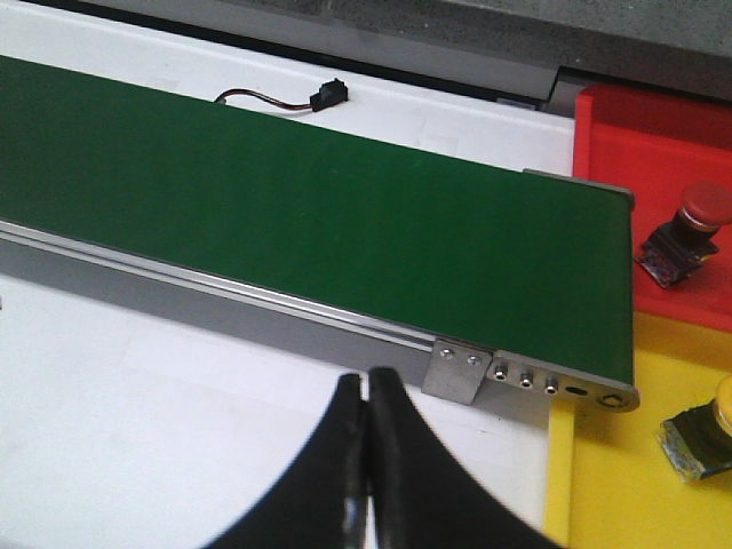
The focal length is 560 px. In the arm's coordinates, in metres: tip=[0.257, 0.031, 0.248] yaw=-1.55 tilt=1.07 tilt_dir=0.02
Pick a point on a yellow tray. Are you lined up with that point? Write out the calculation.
Yellow tray: pixel (615, 494)
Going straight down, the gripper lands: below the picture
Offset right in the picture ~ 0.139 m
Offset up in the picture ~ 0.058 m
Picture right, in the arm's axes = (cos(yaw), sin(yaw)) = (cos(-1.55), sin(-1.55)) = (0.021, -1.000)
Picture up, in the arm's axes = (-sin(yaw), cos(yaw)) = (1.000, 0.021)
Move = offset right * picture right + offset up * picture up = 0.139 * (0.021, -1.000) + 0.058 * (1.000, 0.021) = (0.061, -0.138) m
Goal = tip + move = (0.257, 0.031) + (0.061, -0.138) = (0.318, -0.107) m
Distance to move = sqrt(0.061**2 + (-0.138)**2) = 0.151 m
Lined up (within 0.02 m)? 0.151 >= 0.02, so no
